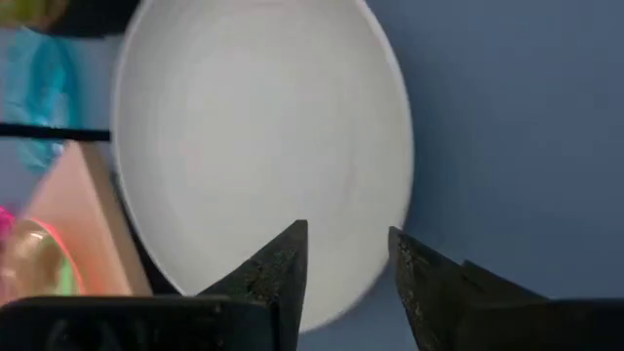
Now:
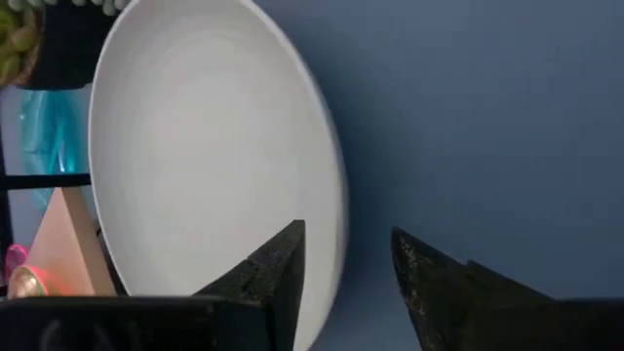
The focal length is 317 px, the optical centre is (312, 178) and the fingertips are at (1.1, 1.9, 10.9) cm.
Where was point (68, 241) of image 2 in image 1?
[84, 197]
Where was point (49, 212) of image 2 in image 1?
[60, 165]
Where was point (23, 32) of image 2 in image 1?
out of view
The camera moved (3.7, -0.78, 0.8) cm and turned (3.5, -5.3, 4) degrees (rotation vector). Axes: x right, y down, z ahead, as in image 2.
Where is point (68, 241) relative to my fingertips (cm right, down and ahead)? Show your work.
In image 1: (84, 197)
Lens distortion: small
Corrected for the turn = (84, 197) rotated by (-3.5, 5.3, -4) degrees = (127, 229)
Disparity in x = 127 − 68 = 59 px
Pixels from centre = 127 − 312 = -185 px
Depth = (focal length × move right − pixels from centre × move ahead) / disparity = (317 × 3.7 − (-185) × 0.8) / 59 = (1172.9 − (-148)) / 59 = 1320.9 / 59 = 22.4 cm
Right of the camera ≈ -17.5 cm
Down from the camera ≈ 4.5 cm
From the fingertips = (right, down, depth) − fingertips = (-17.5, 4.5, 22.4) − (1.1, 1.9, 10.9) = (-18.6, 2.6, 11.5) cm
Between the fingers? no
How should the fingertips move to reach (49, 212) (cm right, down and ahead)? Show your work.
In image 1: (60, 165)
Lens distortion: small
Corrected for the turn = (60, 165) rotated by (-3.5, 5.3, -4) degrees = (105, 200)
Disparity in x = 105 − 49 = 56 px
Pixels from centre = 105 − 312 = -207 px
Depth = (focal length × move right − pixels from centre × move ahead) / disparity = (317 × 3.7 − (-207) × 0.8) / 56 = (1172.9 − (-165.6)) / 56 = 1338.5 / 56 = 23.9 cm
Right of the camera ≈ -20.1 cm
Down from the camera ≈ 2.6 cm
From the fingertips = (right, down, depth) − fingertips = (-20.1, 2.6, 23.9) − (1.1, 1.9, 10.9) = (-21.2, 0.7, 13.0) cm
Between the fingers? no
